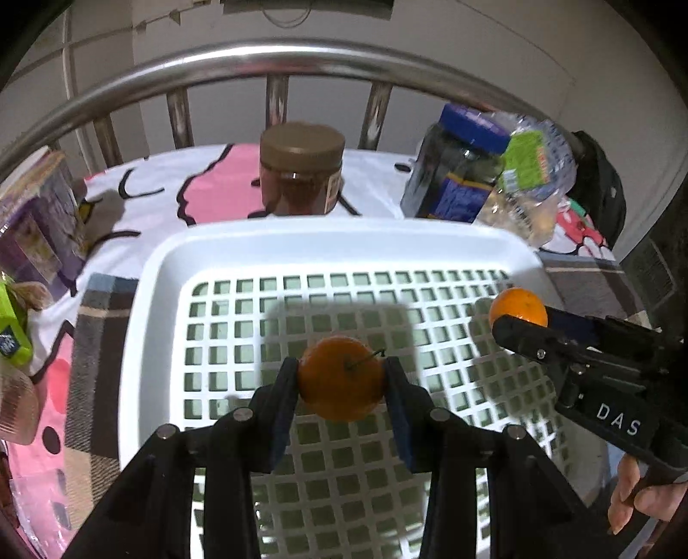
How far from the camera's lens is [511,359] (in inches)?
6.47

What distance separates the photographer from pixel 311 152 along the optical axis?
0.576ft

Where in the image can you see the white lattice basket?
[171, 267]

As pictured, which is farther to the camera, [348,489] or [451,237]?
[451,237]

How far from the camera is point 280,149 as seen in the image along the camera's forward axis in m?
0.173

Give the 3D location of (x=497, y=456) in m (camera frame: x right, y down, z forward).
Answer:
(0.046, 0.047, 0.057)

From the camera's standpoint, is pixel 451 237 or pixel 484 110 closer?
pixel 451 237

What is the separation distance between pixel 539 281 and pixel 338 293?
0.599ft

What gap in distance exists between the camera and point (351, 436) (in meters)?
0.126

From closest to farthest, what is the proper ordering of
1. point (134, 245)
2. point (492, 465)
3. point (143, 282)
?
point (492, 465), point (143, 282), point (134, 245)

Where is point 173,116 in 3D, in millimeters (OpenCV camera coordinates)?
(-234, -252, 250)

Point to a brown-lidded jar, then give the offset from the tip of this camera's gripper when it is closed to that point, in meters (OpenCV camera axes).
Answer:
(300, 168), offset (-0.030, -0.132, 0.052)

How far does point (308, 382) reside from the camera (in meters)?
0.101

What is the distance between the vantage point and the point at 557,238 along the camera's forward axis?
0.306 m

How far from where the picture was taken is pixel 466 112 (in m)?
0.162

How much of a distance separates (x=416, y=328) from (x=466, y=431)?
0.338 ft

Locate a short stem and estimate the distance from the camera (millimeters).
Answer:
(373, 354), 111 millimeters

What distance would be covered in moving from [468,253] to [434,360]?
10.2 centimetres

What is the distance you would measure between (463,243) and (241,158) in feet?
0.853

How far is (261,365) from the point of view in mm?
140

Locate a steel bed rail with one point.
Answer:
[257,59]
